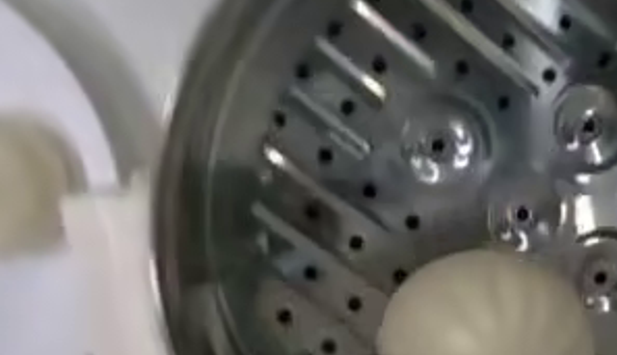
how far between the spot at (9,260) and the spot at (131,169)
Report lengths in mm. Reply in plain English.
Straight-line distance, the spot at (9,260) to the spot at (131,169): 84 millimetres.
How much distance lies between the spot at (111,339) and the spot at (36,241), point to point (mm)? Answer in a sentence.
Going straight from the spot at (111,339) to the spot at (36,241) covers 69 millimetres.
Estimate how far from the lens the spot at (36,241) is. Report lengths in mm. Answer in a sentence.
The spot at (36,241) sits 420 millimetres from the camera.
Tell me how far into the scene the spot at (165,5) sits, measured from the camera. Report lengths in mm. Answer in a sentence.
The spot at (165,5) has a depth from the camera of 413 millimetres.
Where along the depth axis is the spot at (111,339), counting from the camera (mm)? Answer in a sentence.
The depth at the spot at (111,339) is 428 millimetres.
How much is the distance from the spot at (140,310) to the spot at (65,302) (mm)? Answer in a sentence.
Between the spot at (140,310) and the spot at (65,302), the distance is 41 millimetres.
